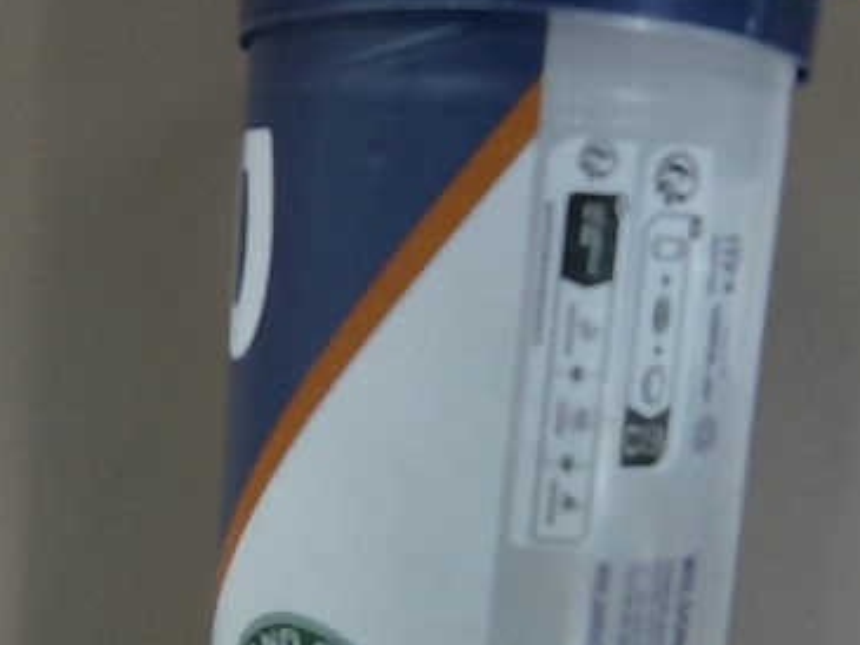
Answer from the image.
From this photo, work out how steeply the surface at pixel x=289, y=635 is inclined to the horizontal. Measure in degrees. 39
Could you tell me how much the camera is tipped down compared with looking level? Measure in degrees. 82
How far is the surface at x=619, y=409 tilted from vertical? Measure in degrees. 81
